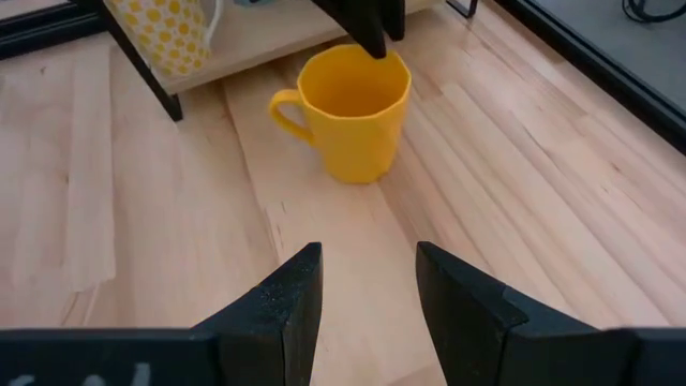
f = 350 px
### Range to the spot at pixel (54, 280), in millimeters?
The depth is 311 mm.

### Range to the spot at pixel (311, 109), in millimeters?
The depth is 265 mm.

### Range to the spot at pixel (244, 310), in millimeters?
The depth is 64 mm.

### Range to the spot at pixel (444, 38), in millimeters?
The depth is 448 mm.

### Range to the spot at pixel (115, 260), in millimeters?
The depth is 317 mm.

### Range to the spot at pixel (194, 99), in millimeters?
The depth is 423 mm.

